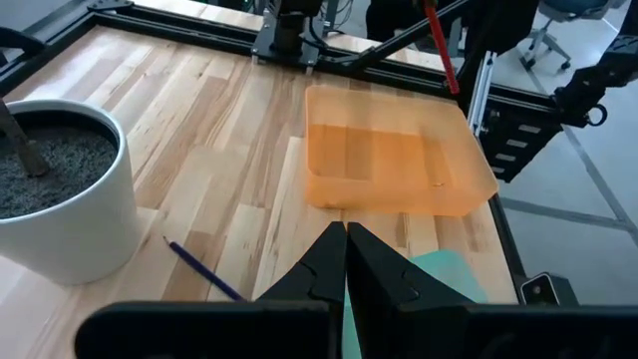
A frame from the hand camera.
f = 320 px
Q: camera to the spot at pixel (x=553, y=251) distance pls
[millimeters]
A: Approximately 1534 mm
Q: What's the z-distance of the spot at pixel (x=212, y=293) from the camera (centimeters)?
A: Approximately 33.5 cm
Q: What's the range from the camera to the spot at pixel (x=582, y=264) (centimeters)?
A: Approximately 151.0 cm
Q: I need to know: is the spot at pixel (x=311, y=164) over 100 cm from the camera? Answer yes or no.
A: No
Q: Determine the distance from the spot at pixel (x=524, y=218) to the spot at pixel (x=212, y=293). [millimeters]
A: Approximately 1750 mm
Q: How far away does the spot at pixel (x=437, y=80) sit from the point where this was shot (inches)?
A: Approximately 26.6 in
